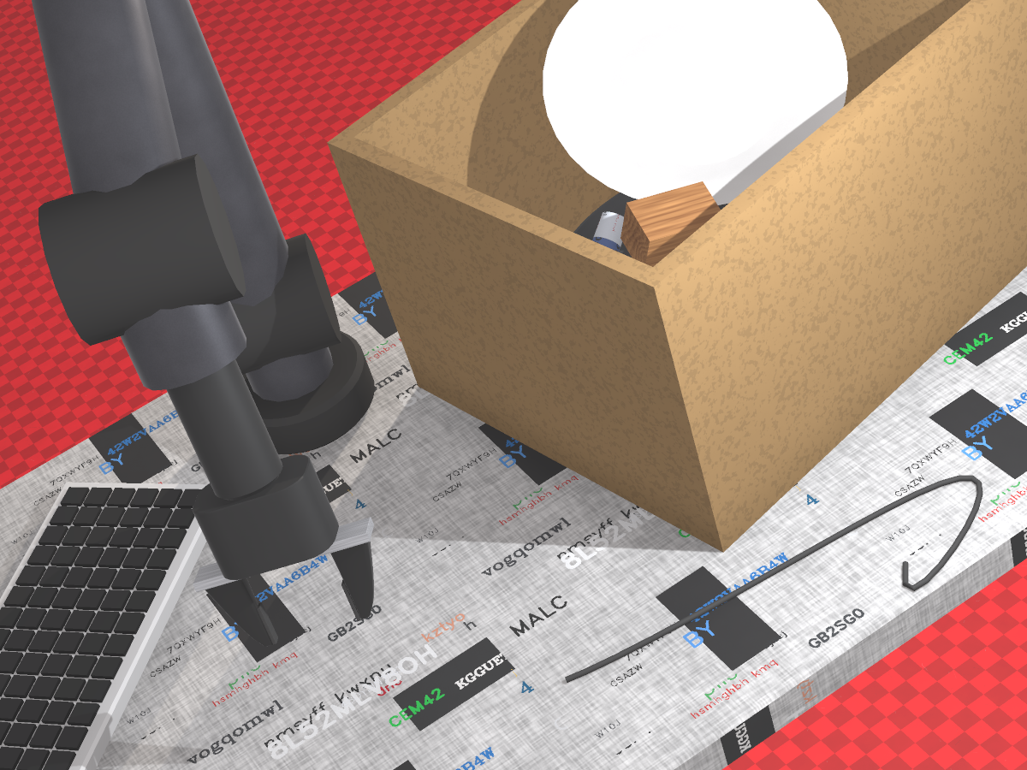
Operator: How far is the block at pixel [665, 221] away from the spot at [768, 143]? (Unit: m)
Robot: 0.13
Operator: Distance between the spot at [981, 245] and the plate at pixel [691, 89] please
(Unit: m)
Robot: 0.22
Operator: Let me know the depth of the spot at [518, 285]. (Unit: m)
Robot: 1.27
